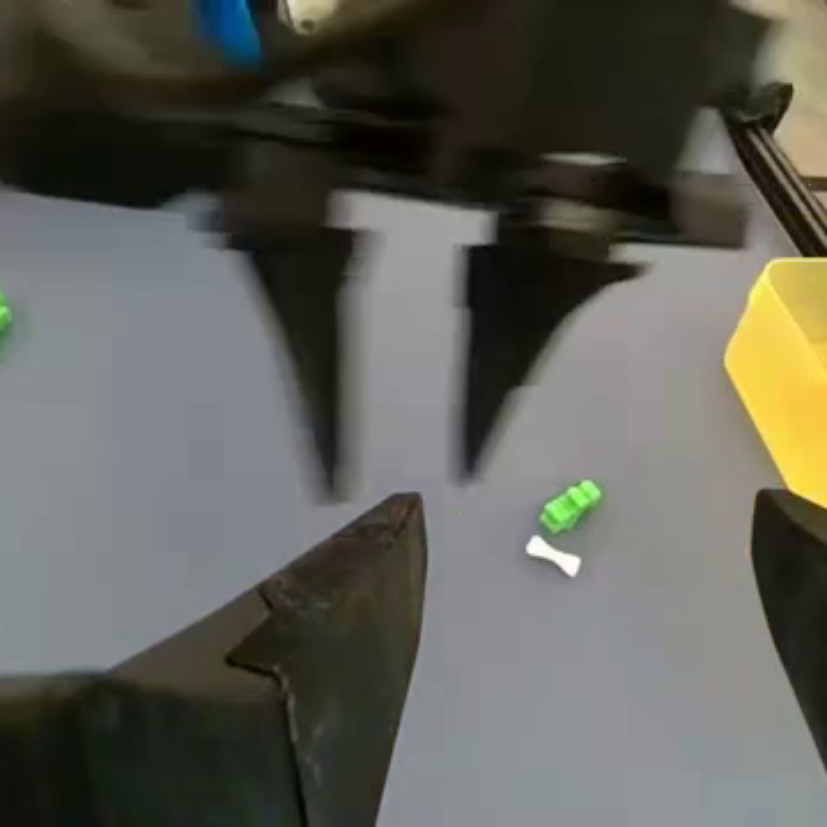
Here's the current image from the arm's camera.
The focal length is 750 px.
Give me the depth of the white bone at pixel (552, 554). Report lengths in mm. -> 335
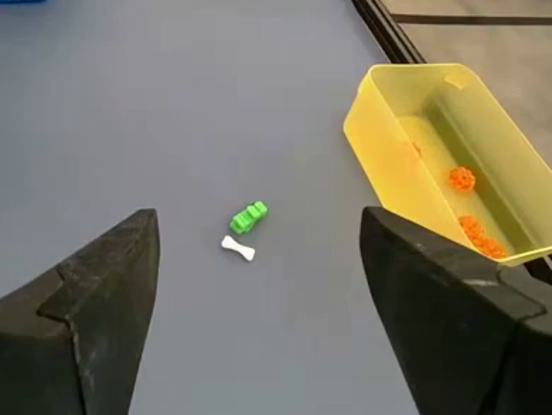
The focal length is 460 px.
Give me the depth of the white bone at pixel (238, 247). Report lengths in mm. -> 336
